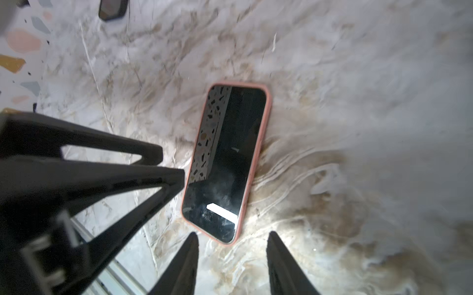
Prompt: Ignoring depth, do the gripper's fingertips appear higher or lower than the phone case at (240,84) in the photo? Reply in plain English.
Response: In the photo, the gripper's fingertips appear lower than the phone case at (240,84).

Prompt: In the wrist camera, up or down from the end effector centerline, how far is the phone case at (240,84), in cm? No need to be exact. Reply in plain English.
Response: About 6 cm up.

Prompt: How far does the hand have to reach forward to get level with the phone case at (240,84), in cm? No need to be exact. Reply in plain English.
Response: It's 12 cm.

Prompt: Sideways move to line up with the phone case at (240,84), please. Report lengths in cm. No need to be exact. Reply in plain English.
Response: Close to 1 cm right.

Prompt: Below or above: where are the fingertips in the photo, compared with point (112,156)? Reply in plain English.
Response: In the photo, the fingertips are below point (112,156).

